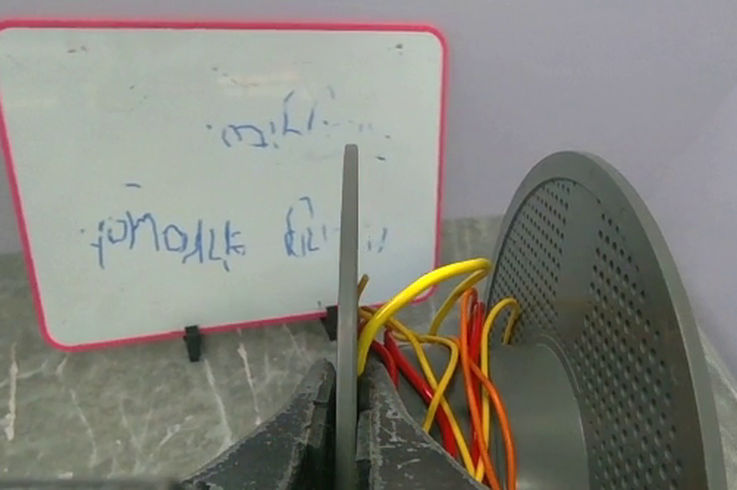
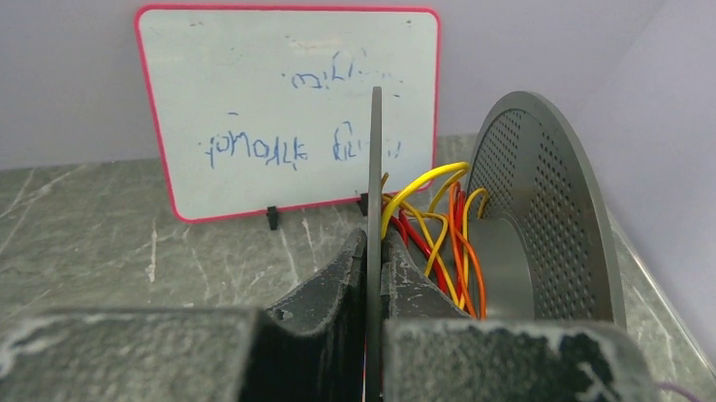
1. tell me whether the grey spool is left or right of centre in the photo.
right
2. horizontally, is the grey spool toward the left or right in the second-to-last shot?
right
